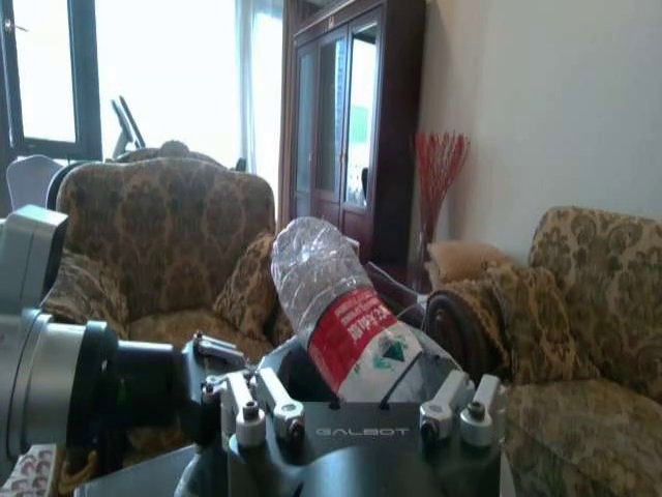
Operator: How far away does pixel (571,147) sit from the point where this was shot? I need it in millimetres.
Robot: 1860 mm.
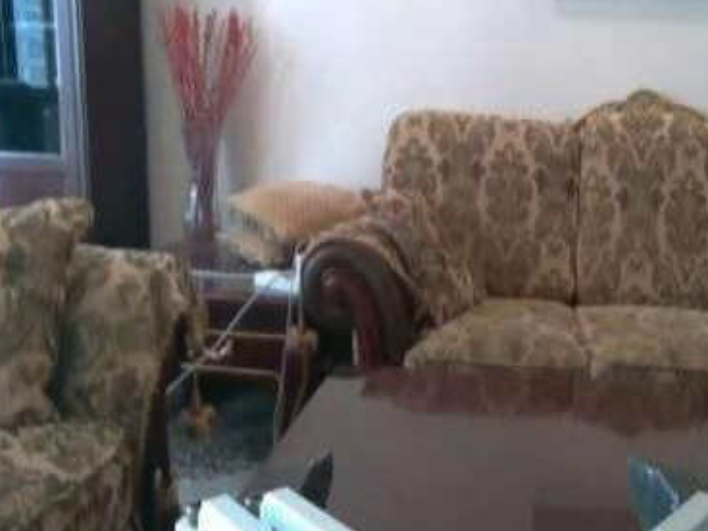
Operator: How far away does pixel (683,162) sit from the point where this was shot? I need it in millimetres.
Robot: 2195 mm.
